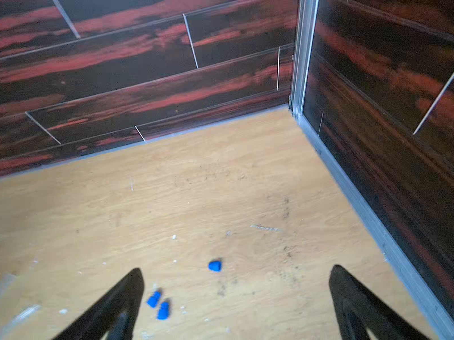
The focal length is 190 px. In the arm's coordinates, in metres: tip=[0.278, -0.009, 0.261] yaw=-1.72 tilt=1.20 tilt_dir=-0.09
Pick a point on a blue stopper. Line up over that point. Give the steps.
Blue stopper: pixel (154, 299)
Where the gripper would land: (257, 326)
Offset right in the picture ≈ -0.166 m
Offset up in the picture ≈ 0.033 m
Picture right, in the arm's axes = (cos(yaw), sin(yaw)) = (cos(-1.72), sin(-1.72)) = (-0.149, -0.989)
Picture up, in the arm's axes = (-sin(yaw), cos(yaw)) = (0.989, -0.149)
Move = offset right * picture right + offset up * picture up = -0.166 * (-0.149, -0.989) + 0.033 * (0.989, -0.149) = (0.057, 0.159) m
Target = tip + move = (0.278, -0.009) + (0.057, 0.159) = (0.335, 0.150) m
Distance to move = sqrt(0.057^2 + 0.159^2) = 0.169 m
Lined up before moving (within 0.02 m)? 0.169 >= 0.02, so no
